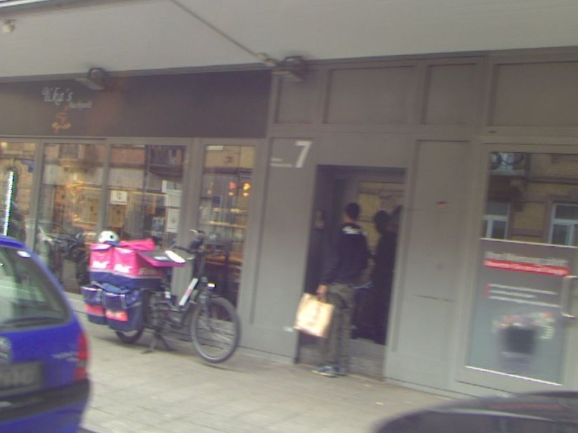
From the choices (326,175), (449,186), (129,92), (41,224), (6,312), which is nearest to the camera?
(6,312)

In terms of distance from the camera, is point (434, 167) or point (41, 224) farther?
point (41, 224)

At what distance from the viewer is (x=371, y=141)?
758 cm

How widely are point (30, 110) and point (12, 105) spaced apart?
477 millimetres

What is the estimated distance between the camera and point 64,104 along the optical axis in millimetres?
10127

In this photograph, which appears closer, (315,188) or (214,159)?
(315,188)

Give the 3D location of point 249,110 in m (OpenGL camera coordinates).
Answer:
(-0.48, 1.23, -8.41)

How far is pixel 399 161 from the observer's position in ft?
24.3

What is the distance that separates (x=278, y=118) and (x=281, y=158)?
18.5 inches

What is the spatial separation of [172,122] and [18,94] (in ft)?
10.9

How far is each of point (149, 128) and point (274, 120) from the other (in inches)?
75.9

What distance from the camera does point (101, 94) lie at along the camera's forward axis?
32.0 ft

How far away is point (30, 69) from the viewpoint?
1028cm

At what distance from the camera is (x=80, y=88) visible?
10.0 meters

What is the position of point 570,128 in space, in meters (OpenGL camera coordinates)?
(2.62, 0.78, -6.55)

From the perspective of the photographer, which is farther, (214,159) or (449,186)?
(214,159)

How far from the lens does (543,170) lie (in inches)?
403

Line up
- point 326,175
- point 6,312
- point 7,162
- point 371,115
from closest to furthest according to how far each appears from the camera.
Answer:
1. point 6,312
2. point 371,115
3. point 326,175
4. point 7,162

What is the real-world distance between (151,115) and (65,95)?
1736 millimetres

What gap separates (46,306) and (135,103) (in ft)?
18.3

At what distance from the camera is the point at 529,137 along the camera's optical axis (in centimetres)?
673

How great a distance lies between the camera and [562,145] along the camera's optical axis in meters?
6.56

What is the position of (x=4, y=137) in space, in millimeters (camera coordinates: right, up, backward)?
(-4513, 1200, -10901)
